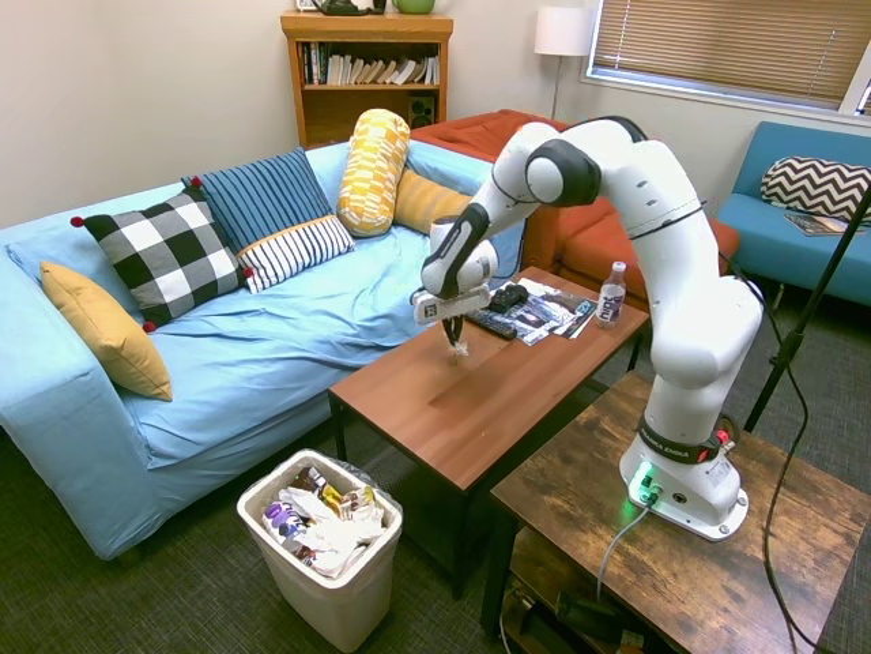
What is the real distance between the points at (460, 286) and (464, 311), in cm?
22.1
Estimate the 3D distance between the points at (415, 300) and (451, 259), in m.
0.239
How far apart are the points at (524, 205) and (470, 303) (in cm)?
40.8
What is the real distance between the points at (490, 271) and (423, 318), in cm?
22.2
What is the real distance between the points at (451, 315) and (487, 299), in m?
0.102
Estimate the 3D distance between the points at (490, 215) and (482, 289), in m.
0.347
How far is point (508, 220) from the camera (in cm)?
100.2
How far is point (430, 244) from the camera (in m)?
1.233
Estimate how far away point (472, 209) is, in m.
1.010
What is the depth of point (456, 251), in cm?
106.6
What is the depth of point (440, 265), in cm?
111.1
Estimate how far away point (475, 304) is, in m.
1.352
